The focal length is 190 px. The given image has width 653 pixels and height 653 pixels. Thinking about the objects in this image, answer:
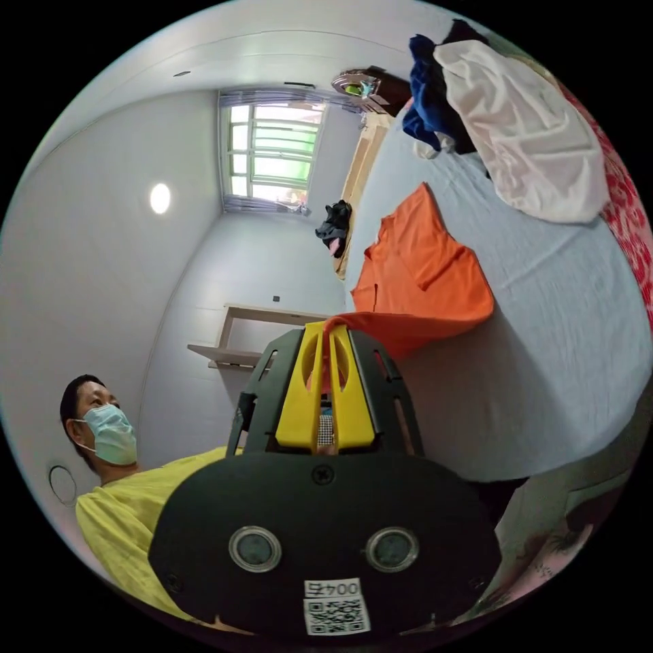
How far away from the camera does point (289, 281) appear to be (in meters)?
3.780

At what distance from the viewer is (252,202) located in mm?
4327

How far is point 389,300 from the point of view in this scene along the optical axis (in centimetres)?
66.8

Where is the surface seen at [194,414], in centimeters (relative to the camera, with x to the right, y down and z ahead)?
(-214.7, 130.4, 241.9)

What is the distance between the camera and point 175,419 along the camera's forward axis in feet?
7.504

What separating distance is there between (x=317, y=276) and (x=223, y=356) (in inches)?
101.19

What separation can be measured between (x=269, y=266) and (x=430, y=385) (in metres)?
4.059

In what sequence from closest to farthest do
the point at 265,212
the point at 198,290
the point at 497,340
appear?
the point at 497,340 < the point at 198,290 < the point at 265,212

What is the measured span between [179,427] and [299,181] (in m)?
5.855

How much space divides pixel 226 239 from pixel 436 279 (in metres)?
5.032

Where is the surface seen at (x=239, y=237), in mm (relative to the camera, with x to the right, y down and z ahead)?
(-2221, -2350, 4077)

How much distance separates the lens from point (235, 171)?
11.719 feet

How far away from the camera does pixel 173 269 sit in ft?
9.697

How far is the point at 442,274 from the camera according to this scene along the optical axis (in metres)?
0.408

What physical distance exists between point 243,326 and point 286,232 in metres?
2.707

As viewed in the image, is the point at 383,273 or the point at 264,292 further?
the point at 264,292

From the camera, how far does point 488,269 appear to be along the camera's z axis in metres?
0.289

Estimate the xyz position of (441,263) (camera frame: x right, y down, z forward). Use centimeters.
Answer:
(28.4, -17.3, 41.0)

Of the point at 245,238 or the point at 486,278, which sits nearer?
the point at 486,278

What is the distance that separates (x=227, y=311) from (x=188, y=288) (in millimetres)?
1183

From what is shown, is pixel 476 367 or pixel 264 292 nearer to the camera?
pixel 476 367

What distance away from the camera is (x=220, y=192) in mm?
3804

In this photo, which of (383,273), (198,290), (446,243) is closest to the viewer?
(446,243)
